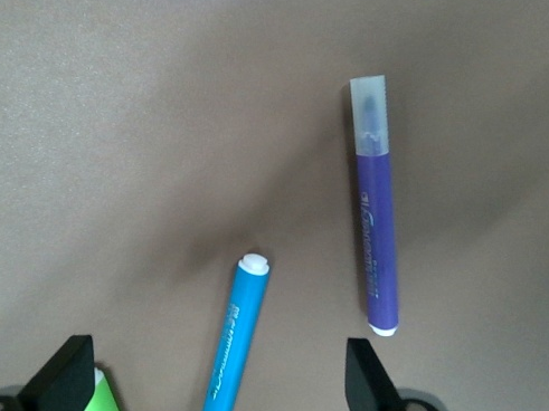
The remaining forward travel before the fingers are even with the purple marker at (378,222) is 0.047 metres.
In gripper coordinates, the offset from the fingertips to the blue marker at (232,351) is 0.000 metres to the right, 0.028 metres down and 0.053 metres forward.
In the left-right direction, the purple marker at (378,222) is displaced from the claw by 0.071 metres to the right.
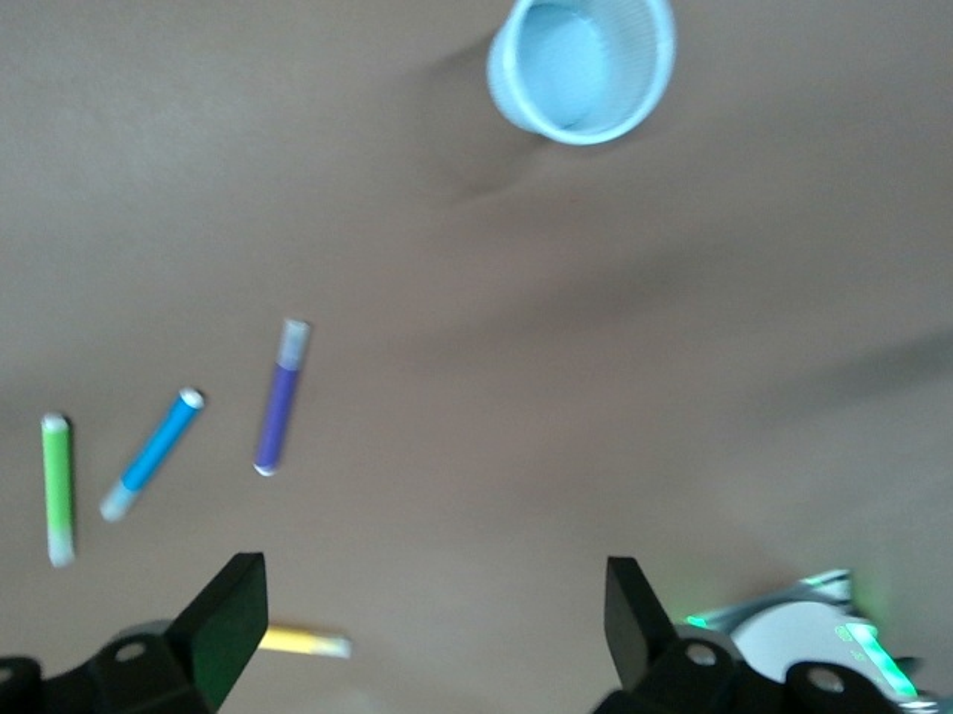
The remaining forward travel before the fingers are even with the blue marker is 0.286 metres.
In the left-right direction, the blue marker is displaced from the claw by 0.244 metres to the left.
